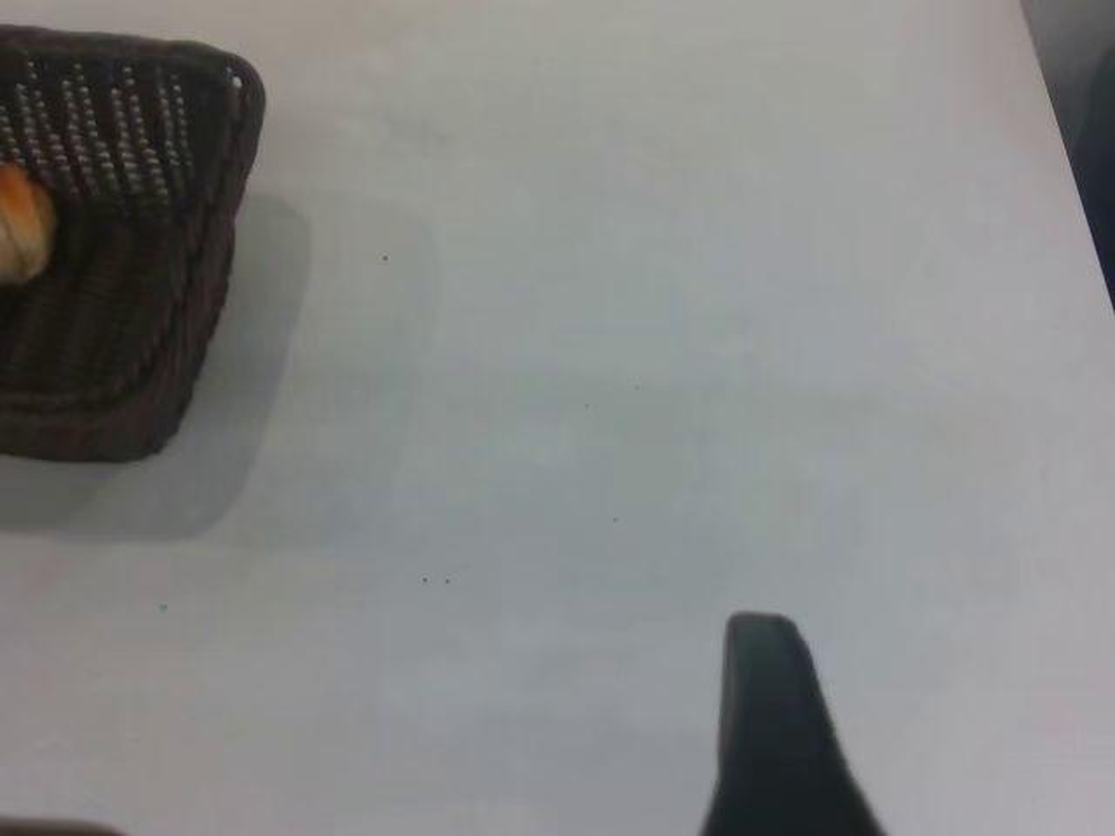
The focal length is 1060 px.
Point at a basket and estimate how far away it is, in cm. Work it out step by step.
Location: (122, 296)
Endpoints: (133, 37), (133, 460)
Span in the image = 460 - 37 = 423 px
True span ≈ 18.6 cm
Depth = focal length * true span / span in the image = 1060 * 18.6 / 423 = 46.6 cm
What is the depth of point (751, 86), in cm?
61.5
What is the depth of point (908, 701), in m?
0.435
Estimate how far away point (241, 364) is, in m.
0.506
